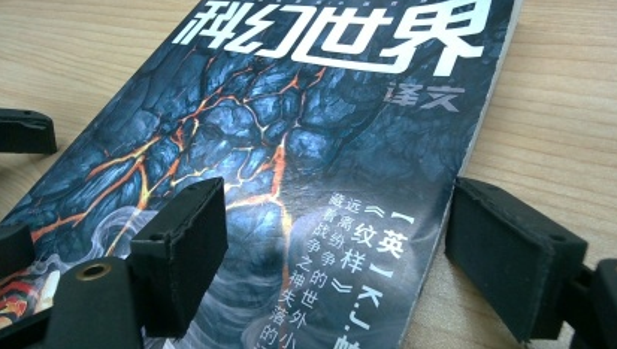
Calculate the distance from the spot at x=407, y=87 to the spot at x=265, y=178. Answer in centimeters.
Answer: 6.5 cm.
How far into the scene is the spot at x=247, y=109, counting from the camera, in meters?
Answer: 0.147 m.
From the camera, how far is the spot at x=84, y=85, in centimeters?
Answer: 21.3 cm.
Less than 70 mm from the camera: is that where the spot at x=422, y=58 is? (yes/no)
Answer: No.
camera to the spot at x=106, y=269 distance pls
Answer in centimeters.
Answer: 6.4 cm.
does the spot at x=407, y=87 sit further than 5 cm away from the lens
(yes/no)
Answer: Yes.
